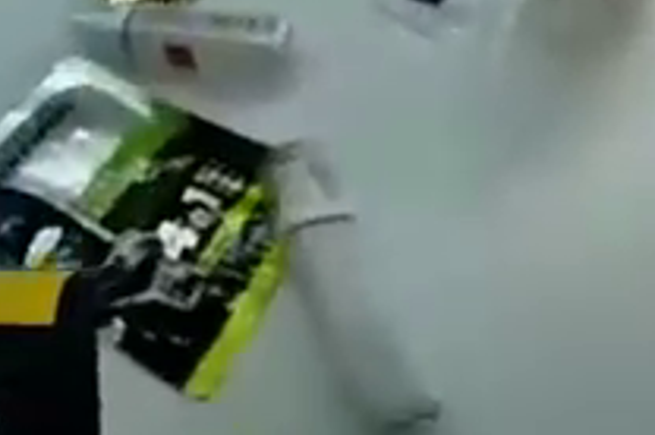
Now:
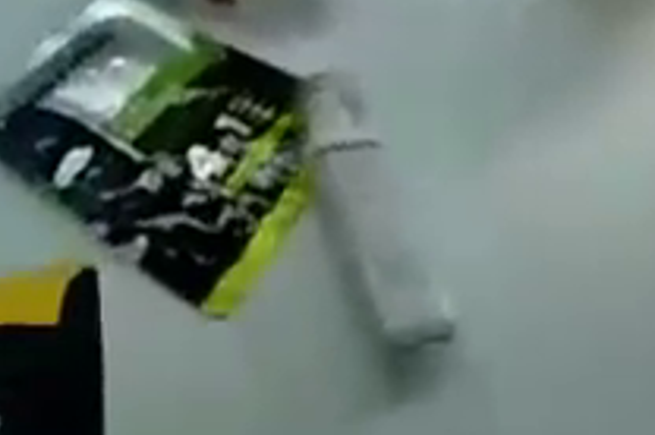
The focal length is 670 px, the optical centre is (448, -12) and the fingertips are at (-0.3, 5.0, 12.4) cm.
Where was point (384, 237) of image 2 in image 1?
[364, 314]
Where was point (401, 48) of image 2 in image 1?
[370, 105]
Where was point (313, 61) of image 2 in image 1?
[280, 129]
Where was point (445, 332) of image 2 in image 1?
[433, 410]
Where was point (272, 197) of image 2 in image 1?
[247, 272]
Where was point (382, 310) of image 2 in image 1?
[366, 388]
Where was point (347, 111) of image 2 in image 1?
[318, 183]
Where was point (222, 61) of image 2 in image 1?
[186, 130]
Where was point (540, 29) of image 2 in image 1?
[511, 77]
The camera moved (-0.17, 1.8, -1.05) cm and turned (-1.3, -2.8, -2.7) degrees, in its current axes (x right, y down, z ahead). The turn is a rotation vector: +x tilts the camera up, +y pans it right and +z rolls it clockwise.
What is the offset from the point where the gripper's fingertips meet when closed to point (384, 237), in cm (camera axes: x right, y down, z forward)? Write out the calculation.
Same point in image 1: (364, 314)
Lens distortion: too large to triangulate
Depth by eye ≈ 22.4 cm
Right of the camera ≈ -2.3 cm
Down from the camera ≈ 8.8 cm
From the fingertips = (right, down, depth) - fingertips = (-2.3, 8.8, 22.4) - (-0.3, 5.0, 12.4) = (-2.0, 3.8, 10.0) cm
Between the fingers? no
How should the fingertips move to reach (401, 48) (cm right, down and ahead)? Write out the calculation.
Same point in image 1: (370, 105)
Lens distortion: small
Without the rotation = (370, 105) rotated by (1.3, 2.8, 2.7) degrees = (398, 86)
Parallax in y = 86 - 48 = 38 px
Pixels from centre = 86 - (-12) = 98 px
Depth = (focal length × move down - pixels from centre × move ahead) / parallax = (670 × 1.8 - 98 × (-1.05)) / 38 = (1206 - (-102.9)) / 38 = 1308.9 / 38 = 34.4 cm
Right of the camera = (x - centre x) × depth / focal length = (401 - 448) × 34.4 / 670 = -2.4 cm
Down from the camera = (y - centre y) × depth / focal length = (48 - (-12)) × 34.4 / 670 = 3.1 cm
From the fingertips = (right, down, depth) - fingertips = (-2.4, 3.1, 34.4) - (-0.3, 5.0, 12.4) = (-2.1, -1.9, 22.0) cm
Between the fingers? no
